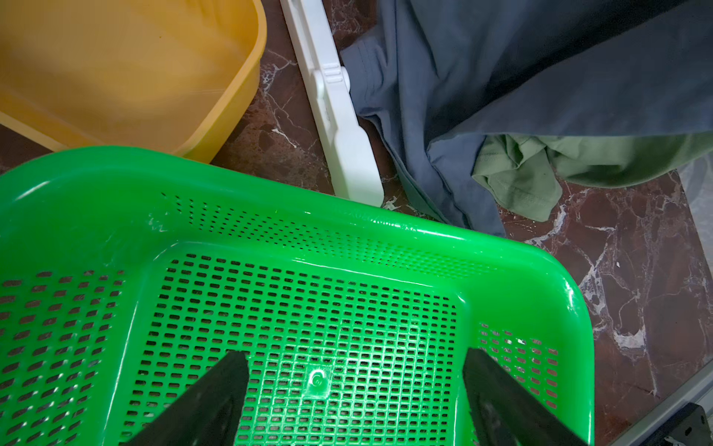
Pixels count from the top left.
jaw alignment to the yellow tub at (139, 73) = 18 centimeters to the left and 10 centimeters up.
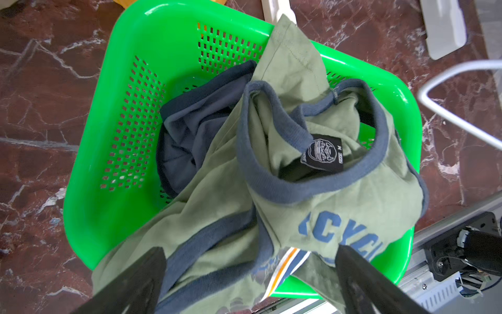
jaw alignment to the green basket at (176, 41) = 9 centimeters to the left and 11 centimeters up.
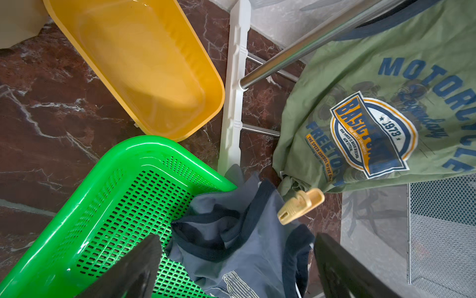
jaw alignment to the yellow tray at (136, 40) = 18 centimeters to the left and 11 centimeters up.
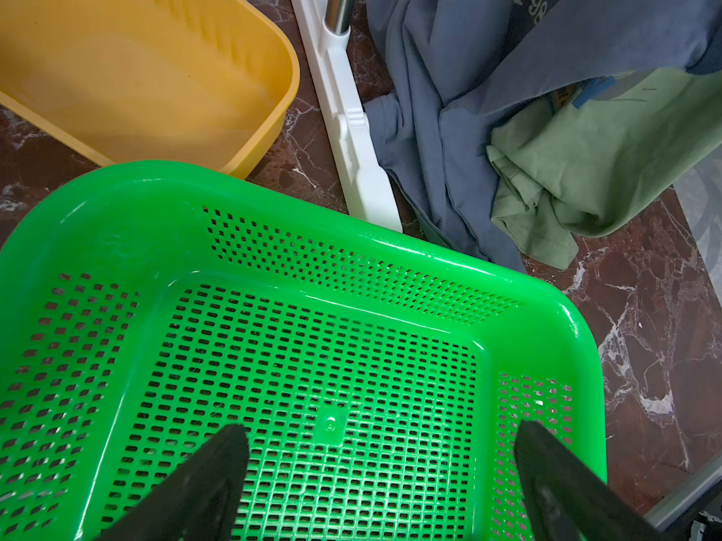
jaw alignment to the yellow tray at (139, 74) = 21 centimeters to the left and 11 centimeters up.
